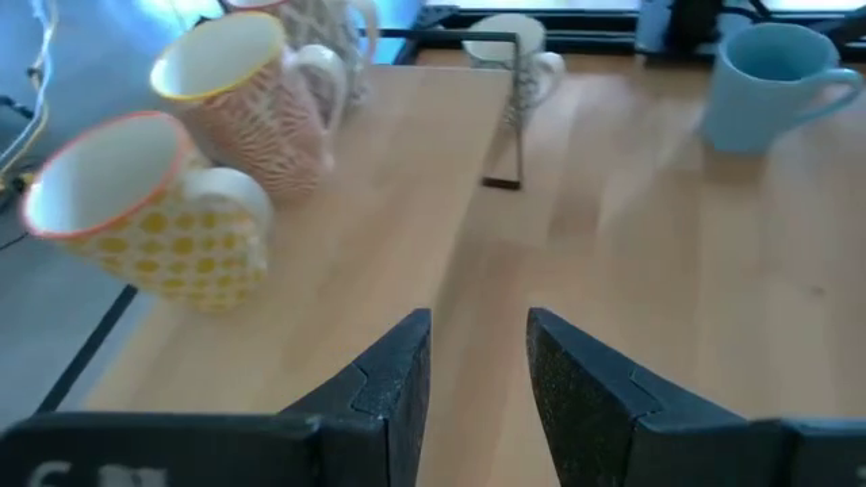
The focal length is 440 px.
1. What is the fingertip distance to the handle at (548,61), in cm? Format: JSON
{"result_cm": 42.6}
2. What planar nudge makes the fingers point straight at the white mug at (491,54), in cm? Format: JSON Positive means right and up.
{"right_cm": 4.5, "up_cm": 8.9}
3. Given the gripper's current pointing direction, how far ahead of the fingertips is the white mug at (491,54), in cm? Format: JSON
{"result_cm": 39.5}
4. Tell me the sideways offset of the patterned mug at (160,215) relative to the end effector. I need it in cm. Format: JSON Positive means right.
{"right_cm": -14.2}
